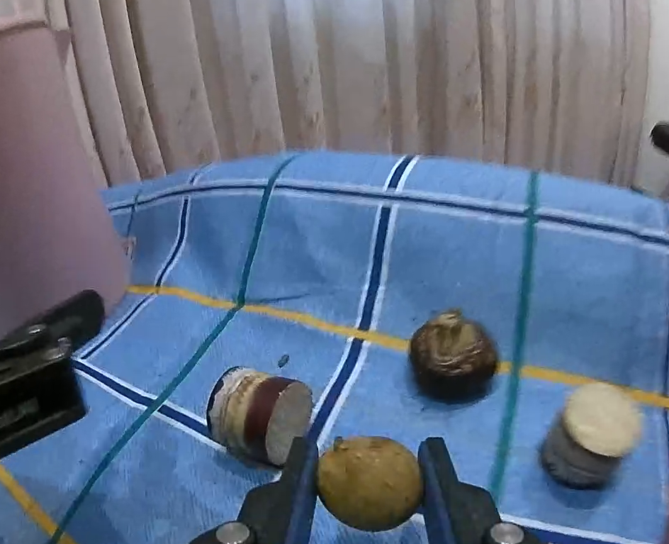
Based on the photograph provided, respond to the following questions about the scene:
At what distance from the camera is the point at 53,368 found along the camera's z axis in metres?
0.09

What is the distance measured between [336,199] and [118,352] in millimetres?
155

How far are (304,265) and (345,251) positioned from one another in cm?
2.5

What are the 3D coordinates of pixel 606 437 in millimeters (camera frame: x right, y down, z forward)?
(93, 54, 119)

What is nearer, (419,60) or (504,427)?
(504,427)

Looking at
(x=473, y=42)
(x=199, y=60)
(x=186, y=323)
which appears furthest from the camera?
(x=473, y=42)

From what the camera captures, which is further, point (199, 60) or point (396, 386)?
point (199, 60)

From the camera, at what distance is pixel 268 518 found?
0.254 ft

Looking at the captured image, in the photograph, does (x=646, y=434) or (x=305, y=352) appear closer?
(x=646, y=434)

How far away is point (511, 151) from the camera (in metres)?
1.36

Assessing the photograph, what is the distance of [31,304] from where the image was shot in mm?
226

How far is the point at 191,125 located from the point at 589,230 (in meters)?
0.82

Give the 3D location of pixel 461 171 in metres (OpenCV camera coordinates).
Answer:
(0.071, -0.059, 0.239)

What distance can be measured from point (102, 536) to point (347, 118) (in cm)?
107.4

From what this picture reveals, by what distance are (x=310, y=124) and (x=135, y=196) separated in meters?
0.72

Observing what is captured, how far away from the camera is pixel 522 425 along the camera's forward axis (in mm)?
160

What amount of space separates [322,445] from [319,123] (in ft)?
3.13

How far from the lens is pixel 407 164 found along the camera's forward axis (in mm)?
256

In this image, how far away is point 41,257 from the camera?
22.5 centimetres

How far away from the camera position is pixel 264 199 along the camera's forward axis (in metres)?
0.27

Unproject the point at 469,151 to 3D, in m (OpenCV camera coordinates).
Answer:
(0.389, -0.365, 1.210)

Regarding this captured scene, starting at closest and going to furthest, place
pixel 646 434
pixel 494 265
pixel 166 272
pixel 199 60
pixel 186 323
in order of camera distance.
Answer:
1. pixel 646 434
2. pixel 494 265
3. pixel 186 323
4. pixel 166 272
5. pixel 199 60

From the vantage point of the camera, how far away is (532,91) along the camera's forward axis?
132.9cm
